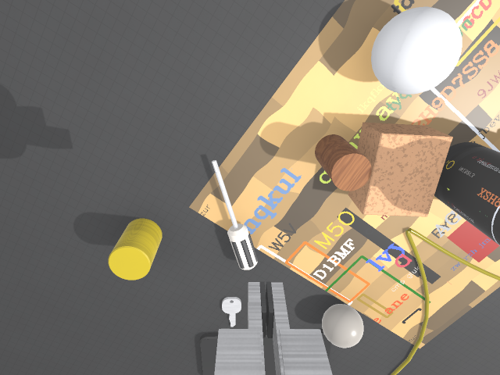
1. Please give the horizontal and the vertical move that line up the jaws with the cylinder at <343, 162>. Reply in plain English.
6.2 cm right and 2.7 cm up, then it's aligned.
2. fingertips—the cylinder at <135, 249> distance? Reply in plain English.
Around 15.3 cm, I'd say.
3. Distance and direction, both horizontal and vertical, from the gripper's aim to the ball at <342, 326>? Reply in plain English.
Approximately 8.8 cm right and 15.3 cm down.
